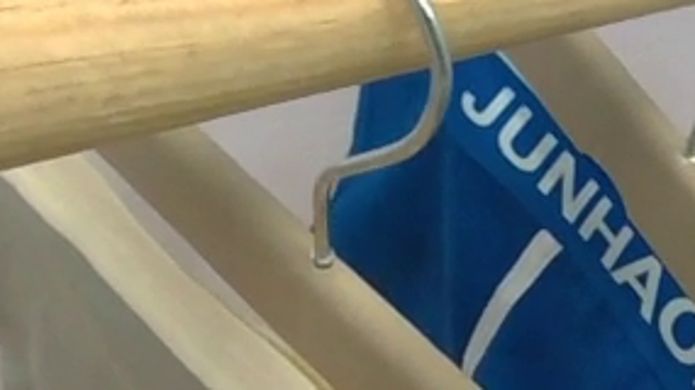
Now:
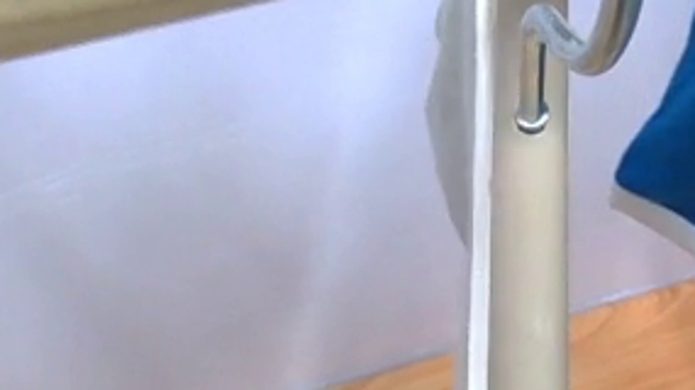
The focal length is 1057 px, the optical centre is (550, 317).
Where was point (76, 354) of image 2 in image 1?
out of view
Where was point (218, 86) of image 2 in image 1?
out of view
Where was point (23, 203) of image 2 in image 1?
out of view
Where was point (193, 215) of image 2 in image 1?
out of view
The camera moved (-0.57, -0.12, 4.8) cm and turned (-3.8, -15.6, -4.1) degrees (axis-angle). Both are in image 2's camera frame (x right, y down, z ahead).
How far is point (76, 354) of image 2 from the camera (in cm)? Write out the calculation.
Match in image 1: out of view, so can't triangulate
Estimated depth ≈ 59.5 cm
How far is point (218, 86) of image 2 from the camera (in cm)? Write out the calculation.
Match in image 1: out of view, so can't triangulate
Estimated depth ≈ 49.0 cm
